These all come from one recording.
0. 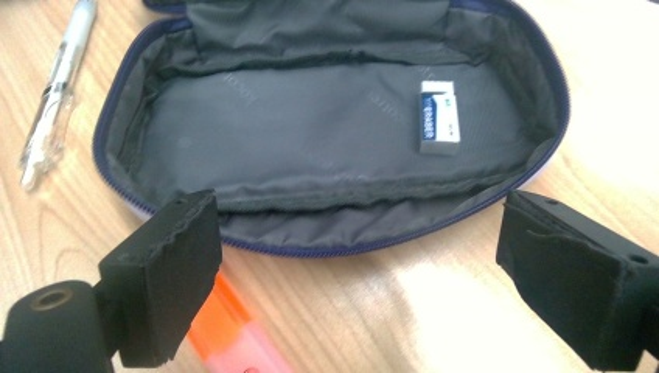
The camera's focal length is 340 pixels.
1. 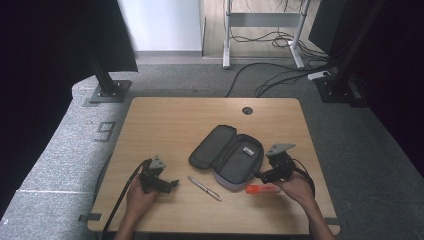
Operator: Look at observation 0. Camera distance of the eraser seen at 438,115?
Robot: Roughly 173 mm
